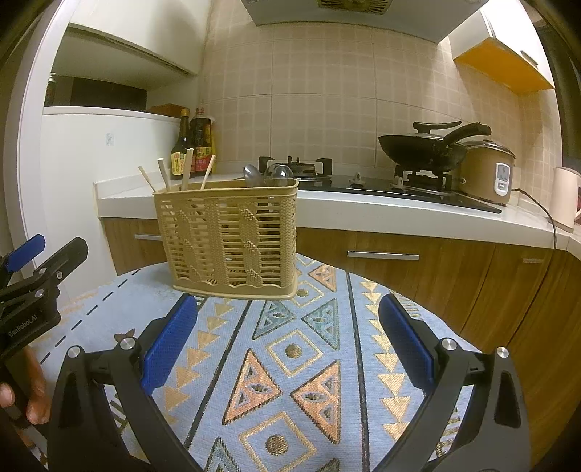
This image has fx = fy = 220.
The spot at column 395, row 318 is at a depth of 9 centimetres.
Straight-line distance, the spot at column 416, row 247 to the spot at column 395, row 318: 34 centimetres.
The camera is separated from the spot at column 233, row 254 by 26 centimetres.
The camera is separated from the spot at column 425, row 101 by 72 centimetres.
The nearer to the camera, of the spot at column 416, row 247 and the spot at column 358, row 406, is the spot at column 358, row 406.
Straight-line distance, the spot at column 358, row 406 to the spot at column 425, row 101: 109 centimetres.
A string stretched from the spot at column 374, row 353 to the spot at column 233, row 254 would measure 19 centimetres.
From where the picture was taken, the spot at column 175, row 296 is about 28 centimetres away.
